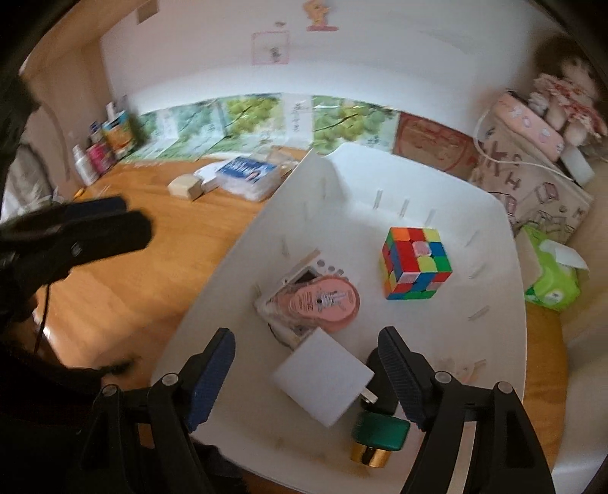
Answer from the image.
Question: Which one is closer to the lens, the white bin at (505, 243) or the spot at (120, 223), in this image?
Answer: The spot at (120, 223).

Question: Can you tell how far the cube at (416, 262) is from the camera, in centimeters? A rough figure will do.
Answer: Roughly 19 cm.

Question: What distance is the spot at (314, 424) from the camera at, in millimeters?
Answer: Roughly 168 mm.

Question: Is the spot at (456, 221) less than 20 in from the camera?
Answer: Yes.

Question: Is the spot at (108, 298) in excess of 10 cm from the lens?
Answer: Yes.

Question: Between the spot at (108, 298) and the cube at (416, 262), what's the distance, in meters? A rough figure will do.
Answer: Roughly 0.37 m.

